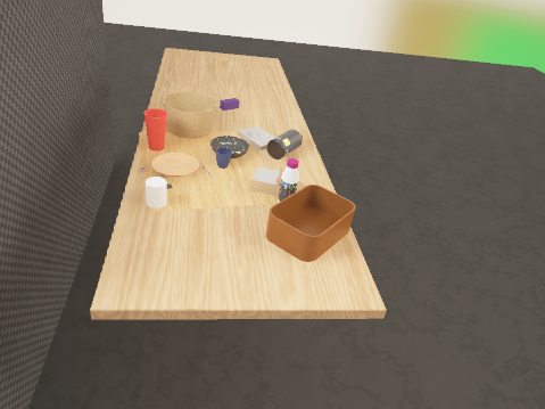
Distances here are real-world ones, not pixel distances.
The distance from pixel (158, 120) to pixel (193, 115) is 139mm.
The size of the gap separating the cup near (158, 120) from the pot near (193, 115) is 58mm.
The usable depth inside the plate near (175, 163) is 13mm.
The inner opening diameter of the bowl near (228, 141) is 115mm.
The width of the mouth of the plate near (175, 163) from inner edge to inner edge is 130mm.
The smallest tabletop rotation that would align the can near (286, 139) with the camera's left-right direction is 57°.
